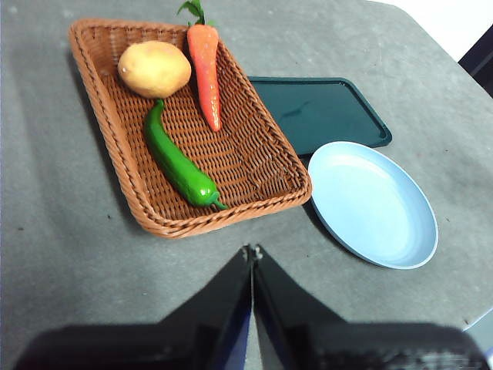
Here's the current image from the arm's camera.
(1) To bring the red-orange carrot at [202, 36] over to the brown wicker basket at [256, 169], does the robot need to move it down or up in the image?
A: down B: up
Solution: A
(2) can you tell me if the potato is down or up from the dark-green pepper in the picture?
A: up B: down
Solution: A
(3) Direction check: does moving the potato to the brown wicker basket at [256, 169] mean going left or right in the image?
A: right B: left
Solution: A
